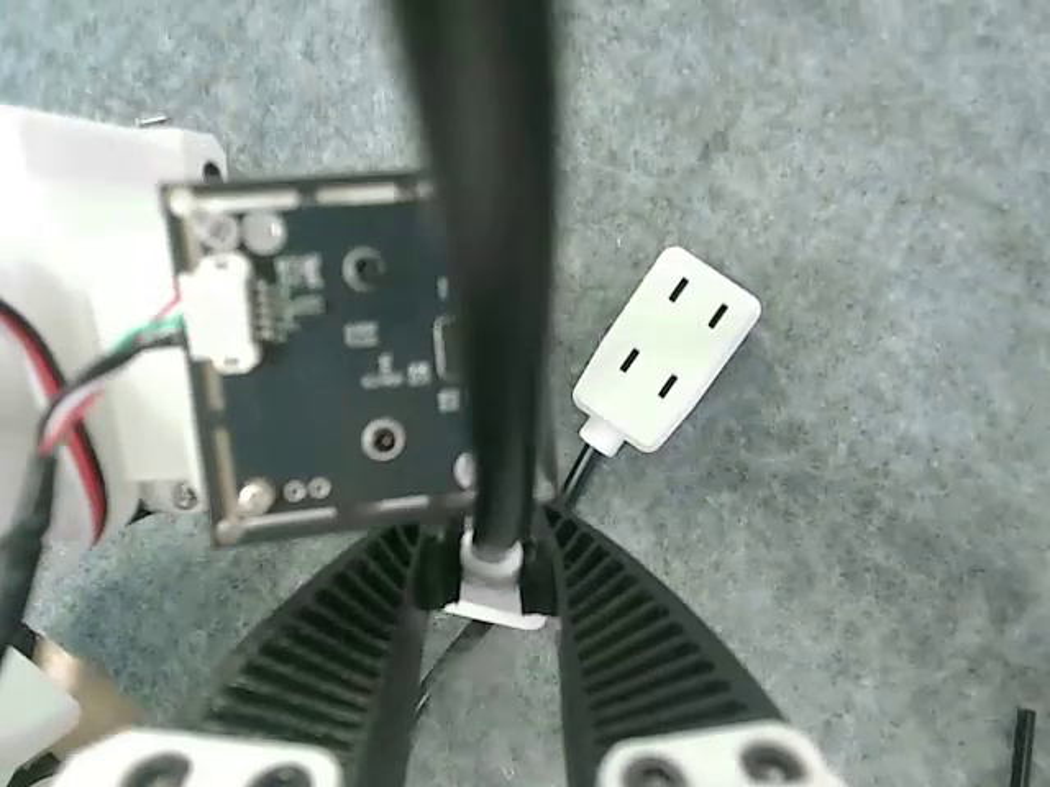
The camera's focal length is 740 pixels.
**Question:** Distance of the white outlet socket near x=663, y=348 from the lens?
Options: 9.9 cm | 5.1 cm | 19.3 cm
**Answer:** 19.3 cm

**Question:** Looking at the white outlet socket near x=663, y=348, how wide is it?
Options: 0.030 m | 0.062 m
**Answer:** 0.030 m

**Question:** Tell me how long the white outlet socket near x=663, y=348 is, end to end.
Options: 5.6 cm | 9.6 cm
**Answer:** 5.6 cm

